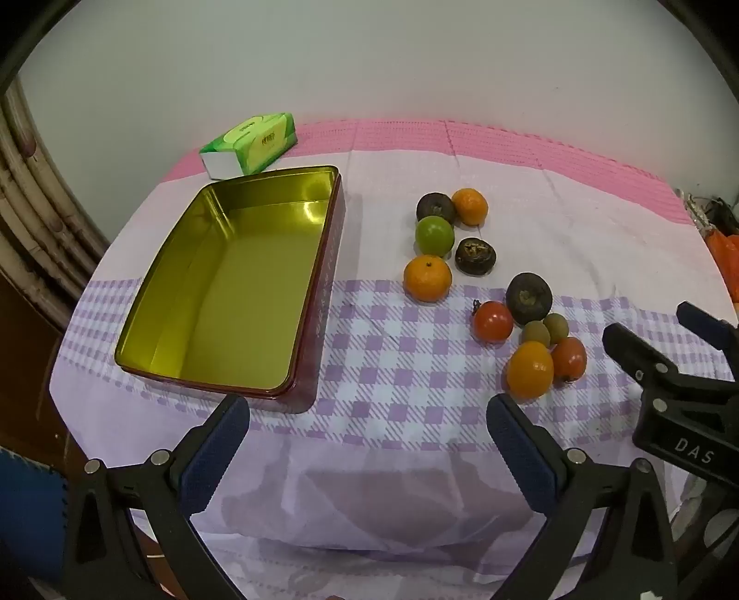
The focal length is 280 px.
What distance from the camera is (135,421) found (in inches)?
7.36

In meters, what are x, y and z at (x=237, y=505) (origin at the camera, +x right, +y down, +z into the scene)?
(-0.094, 0.138, 0.155)

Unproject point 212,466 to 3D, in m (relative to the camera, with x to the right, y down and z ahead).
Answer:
(-0.050, 0.049, 0.072)

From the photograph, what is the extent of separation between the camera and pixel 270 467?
17.1cm

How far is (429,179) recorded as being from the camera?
1.072 feet

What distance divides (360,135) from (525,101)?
32.4 cm

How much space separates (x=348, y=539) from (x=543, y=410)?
16.6 centimetres

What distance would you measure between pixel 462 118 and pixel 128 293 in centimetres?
60.6

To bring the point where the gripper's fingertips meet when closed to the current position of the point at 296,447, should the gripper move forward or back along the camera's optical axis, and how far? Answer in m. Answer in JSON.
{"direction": "forward", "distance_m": 0.047}

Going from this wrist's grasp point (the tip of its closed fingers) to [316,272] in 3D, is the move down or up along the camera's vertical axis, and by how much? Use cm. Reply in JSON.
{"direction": "up", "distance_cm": 6.3}

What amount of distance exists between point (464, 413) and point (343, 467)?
0.091 metres

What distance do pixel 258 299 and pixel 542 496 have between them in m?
0.248

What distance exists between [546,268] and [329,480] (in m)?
0.268

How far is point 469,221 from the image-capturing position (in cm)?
26.6

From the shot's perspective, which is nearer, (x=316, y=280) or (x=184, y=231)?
(x=316, y=280)

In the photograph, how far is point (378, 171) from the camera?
34.3 centimetres

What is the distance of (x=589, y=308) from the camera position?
0.217 meters

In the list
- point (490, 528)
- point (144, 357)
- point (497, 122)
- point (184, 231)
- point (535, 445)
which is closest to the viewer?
point (535, 445)

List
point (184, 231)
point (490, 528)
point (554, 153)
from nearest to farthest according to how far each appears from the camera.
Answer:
point (490, 528) → point (184, 231) → point (554, 153)

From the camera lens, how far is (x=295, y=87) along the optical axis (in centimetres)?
39.8

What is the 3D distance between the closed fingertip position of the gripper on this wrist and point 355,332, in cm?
9.6

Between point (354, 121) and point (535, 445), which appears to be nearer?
point (535, 445)

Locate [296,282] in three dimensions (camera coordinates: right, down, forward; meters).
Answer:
(-0.064, -0.027, 0.251)

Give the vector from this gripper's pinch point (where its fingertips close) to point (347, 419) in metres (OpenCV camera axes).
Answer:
(-0.014, 0.039, 0.057)

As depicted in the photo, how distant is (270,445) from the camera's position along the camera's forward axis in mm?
179

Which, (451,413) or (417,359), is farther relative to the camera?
(417,359)

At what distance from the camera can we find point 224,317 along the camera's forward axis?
0.782ft
